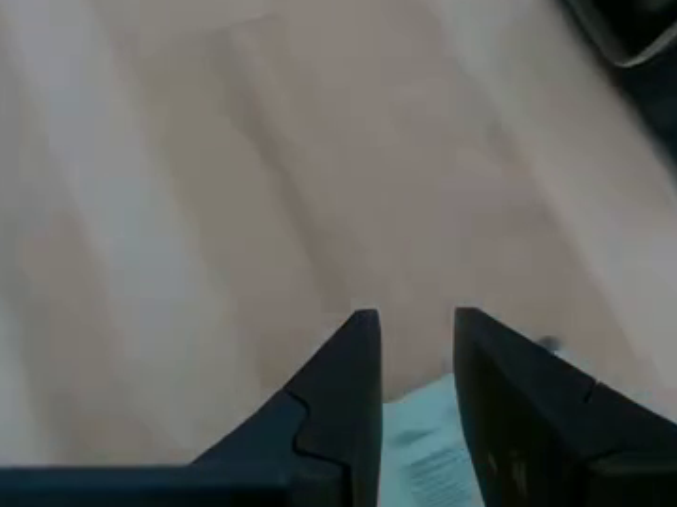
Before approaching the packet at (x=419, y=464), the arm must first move 4 mm right and 43 mm down.
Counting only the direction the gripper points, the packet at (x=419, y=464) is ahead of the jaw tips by 14 mm.
